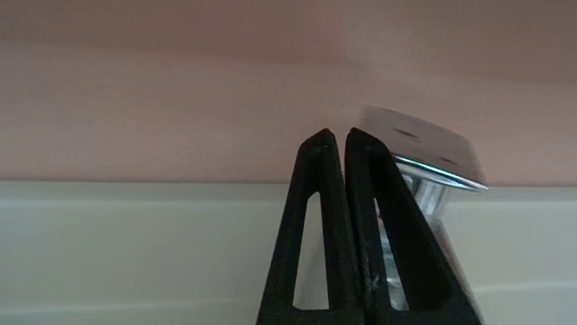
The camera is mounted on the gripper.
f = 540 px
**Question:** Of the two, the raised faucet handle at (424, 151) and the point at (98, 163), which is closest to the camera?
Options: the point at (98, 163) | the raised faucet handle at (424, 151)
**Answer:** the raised faucet handle at (424, 151)

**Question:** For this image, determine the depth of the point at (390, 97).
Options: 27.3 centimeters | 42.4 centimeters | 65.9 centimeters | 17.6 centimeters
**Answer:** 27.3 centimeters

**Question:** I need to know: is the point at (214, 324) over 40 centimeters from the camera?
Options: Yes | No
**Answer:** No

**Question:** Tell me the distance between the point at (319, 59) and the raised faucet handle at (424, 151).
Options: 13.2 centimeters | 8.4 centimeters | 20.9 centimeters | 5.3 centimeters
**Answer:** 8.4 centimeters

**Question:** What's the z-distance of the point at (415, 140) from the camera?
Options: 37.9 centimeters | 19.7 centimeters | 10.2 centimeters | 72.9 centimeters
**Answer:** 19.7 centimeters

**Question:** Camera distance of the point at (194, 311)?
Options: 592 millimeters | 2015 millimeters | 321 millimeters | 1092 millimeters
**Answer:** 321 millimeters

